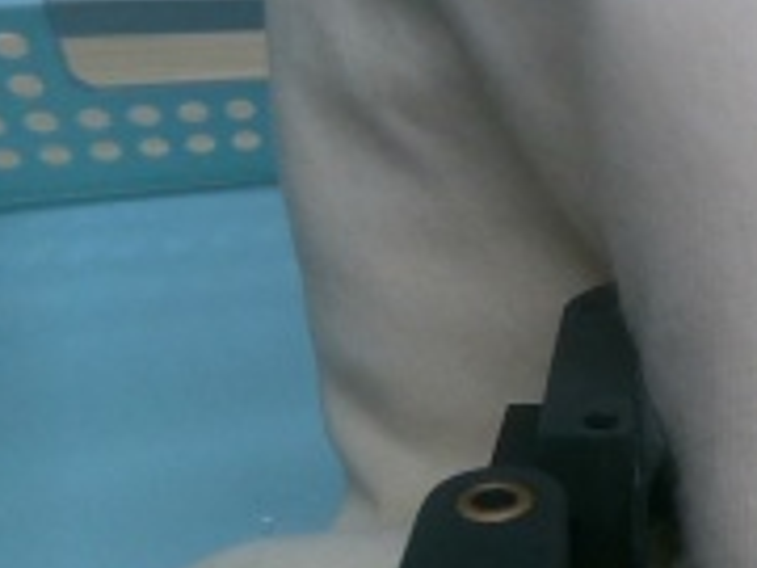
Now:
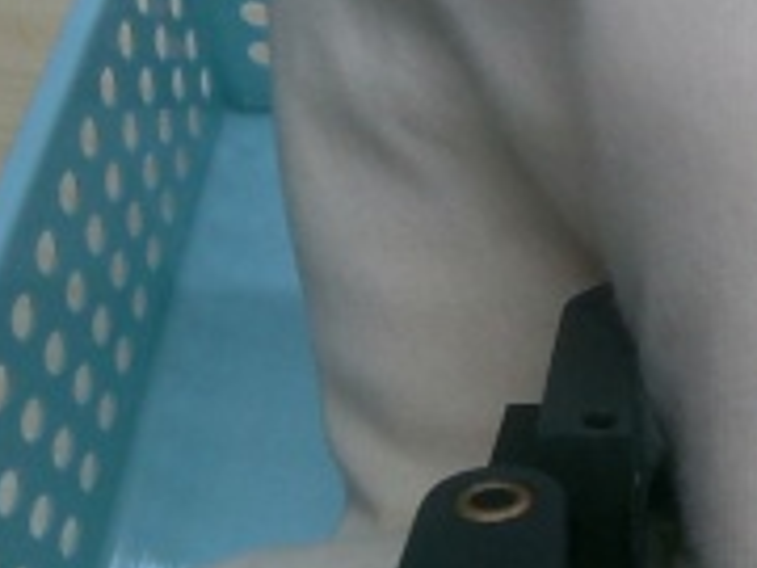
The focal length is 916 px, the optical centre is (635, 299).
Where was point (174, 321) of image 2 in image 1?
out of view
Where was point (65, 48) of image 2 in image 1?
out of view
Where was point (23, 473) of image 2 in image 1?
out of view
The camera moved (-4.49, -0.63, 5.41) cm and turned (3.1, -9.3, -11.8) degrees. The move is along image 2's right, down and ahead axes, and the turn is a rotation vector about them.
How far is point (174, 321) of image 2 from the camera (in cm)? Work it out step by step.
In image 1: out of view, so can't triangulate
Estimated depth ≈ 25.2 cm
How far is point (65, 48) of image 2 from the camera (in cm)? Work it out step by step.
In image 1: out of view, so can't triangulate
Estimated depth ≈ 19.3 cm
